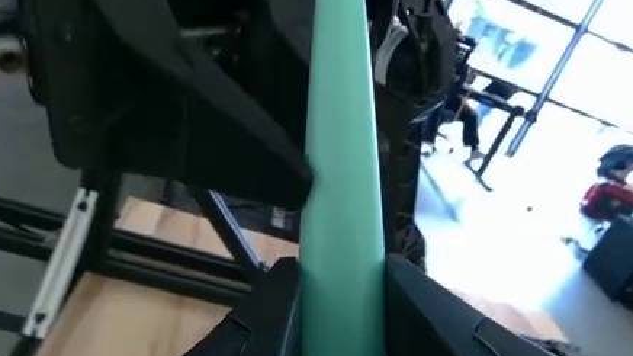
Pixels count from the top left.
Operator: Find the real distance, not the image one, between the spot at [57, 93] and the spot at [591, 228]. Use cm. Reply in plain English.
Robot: Straight-line distance, the spot at [57, 93] to the spot at [591, 228]: 461 cm.
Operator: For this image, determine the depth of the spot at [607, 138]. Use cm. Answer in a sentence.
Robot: As far as I can tell, the spot at [607, 138] is 440 cm from the camera.
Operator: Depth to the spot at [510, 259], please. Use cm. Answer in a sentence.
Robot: Measured from the camera, the spot at [510, 259] is 313 cm away.
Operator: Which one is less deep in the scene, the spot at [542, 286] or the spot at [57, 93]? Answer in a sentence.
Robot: Out of the spot at [542, 286] and the spot at [57, 93], closest to the camera is the spot at [57, 93].
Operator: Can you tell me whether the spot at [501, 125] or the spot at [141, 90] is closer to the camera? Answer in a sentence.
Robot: Of the spot at [141, 90] and the spot at [501, 125], the one nearer the lens is the spot at [141, 90].
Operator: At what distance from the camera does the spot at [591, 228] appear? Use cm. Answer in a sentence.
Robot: The camera sees the spot at [591, 228] at a depth of 402 cm.
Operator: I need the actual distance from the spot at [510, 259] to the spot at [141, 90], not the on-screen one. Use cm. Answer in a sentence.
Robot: Going straight from the spot at [510, 259] to the spot at [141, 90] covers 333 cm.
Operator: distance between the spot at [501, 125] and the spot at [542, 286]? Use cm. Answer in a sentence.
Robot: The spot at [542, 286] lies at a distance from the spot at [501, 125] of about 175 cm.
